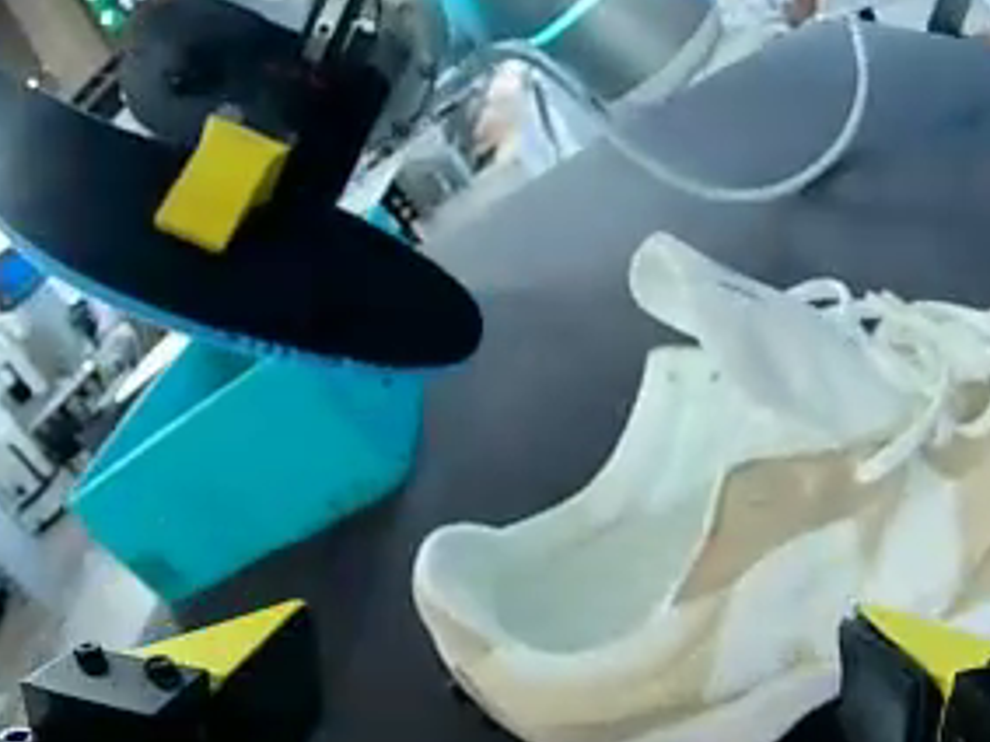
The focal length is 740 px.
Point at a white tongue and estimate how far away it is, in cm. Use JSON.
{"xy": [795, 362], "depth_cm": 19.0}
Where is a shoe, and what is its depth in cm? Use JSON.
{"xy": [851, 449], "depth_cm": 19.5}
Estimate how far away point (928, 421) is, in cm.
19.9
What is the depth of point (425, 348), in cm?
19.1
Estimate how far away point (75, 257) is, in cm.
15.3
